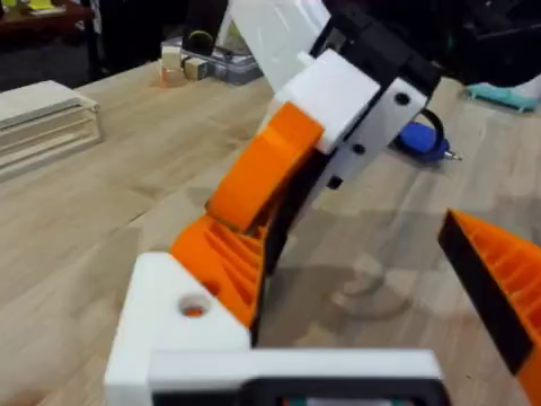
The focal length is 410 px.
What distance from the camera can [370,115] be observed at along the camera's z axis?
0.21m

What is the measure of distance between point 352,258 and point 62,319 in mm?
270

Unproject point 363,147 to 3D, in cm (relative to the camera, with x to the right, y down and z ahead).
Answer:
(5.0, -3.0, 22.5)

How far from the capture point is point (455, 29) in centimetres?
27.9

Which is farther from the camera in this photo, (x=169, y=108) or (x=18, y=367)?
(x=169, y=108)

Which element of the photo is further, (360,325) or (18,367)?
(360,325)

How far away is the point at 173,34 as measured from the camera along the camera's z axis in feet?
8.08

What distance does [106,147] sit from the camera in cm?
53.4

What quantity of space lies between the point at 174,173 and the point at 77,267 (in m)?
0.18

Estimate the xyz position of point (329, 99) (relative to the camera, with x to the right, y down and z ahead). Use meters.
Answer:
(0.025, -0.045, 0.180)

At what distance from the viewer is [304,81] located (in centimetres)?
18.1

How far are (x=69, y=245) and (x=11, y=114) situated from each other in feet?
0.65

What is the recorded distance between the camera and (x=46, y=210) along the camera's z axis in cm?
42.2

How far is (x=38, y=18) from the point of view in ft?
4.21

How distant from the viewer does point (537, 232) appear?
1.600 ft

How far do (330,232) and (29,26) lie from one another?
1320 mm

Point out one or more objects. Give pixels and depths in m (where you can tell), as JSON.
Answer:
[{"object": "blue screwdriver", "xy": [420, 140], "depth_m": 0.570}, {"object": "white holder", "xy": [179, 316]}]

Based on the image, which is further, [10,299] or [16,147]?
[16,147]
